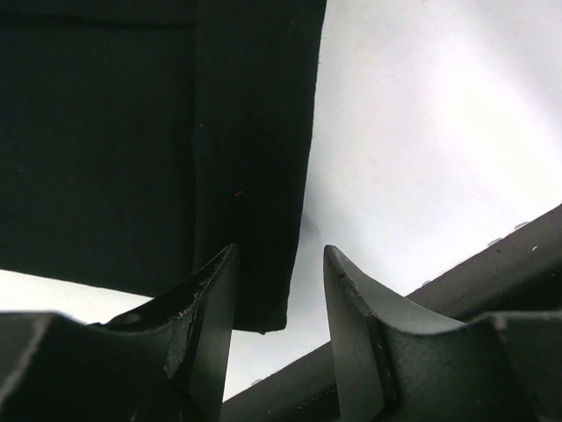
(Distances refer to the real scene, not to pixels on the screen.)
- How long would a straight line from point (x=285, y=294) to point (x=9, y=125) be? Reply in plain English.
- Point (x=285, y=294) and point (x=9, y=125) are 15.7 centimetres apart.
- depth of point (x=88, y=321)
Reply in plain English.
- Seen from the camera, point (x=88, y=321) lies at a depth of 19.8 centimetres.
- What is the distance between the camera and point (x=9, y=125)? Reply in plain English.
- The z-distance from the camera to point (x=9, y=125) is 16.3 centimetres.
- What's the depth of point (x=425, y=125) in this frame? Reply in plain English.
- As far as I can tell, point (x=425, y=125) is 14.6 centimetres from the camera.
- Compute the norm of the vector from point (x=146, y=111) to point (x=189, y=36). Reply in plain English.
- Point (x=146, y=111) and point (x=189, y=36) are 3.7 centimetres apart.
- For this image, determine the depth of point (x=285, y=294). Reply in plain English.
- The distance from the camera to point (x=285, y=294) is 17.0 centimetres.
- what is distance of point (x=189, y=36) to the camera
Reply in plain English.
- Measured from the camera, point (x=189, y=36) is 14.3 centimetres away.
